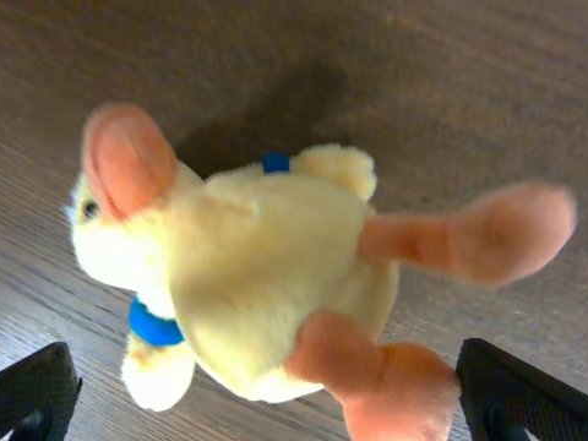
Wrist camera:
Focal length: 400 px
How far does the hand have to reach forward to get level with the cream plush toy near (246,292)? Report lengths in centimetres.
Something like 1.6 cm.
